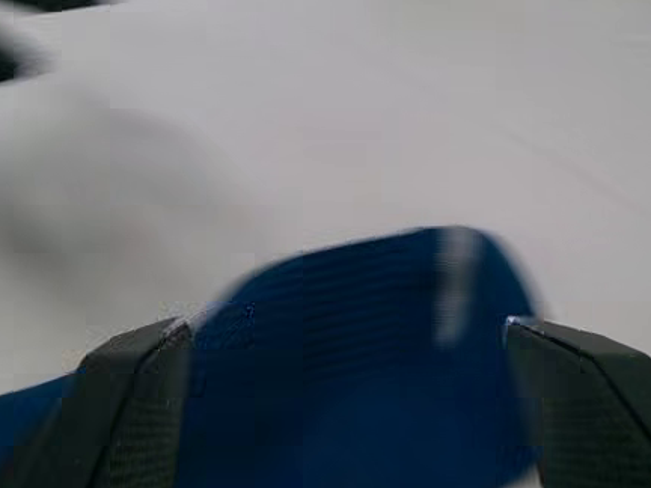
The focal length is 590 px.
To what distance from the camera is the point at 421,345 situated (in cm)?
17.9

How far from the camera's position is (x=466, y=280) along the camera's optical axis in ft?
0.612

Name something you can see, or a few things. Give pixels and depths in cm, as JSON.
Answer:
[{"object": "blue fabric", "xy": [348, 323], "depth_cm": 17.7}]

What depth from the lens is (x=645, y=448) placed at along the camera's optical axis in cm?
6.4

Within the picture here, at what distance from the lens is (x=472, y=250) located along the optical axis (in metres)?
0.195

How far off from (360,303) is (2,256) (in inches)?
5.65

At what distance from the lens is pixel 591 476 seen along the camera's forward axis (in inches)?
2.92

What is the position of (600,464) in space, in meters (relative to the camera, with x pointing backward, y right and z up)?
(-0.072, 0.034, -0.027)

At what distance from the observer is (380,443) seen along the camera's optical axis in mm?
163

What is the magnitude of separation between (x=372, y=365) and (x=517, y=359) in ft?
0.259

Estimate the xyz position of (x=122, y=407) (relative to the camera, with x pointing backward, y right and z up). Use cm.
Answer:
(-6.5, -2.3, -1.9)

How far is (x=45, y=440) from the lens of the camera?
2.40 inches

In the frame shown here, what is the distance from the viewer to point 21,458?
5.9 centimetres
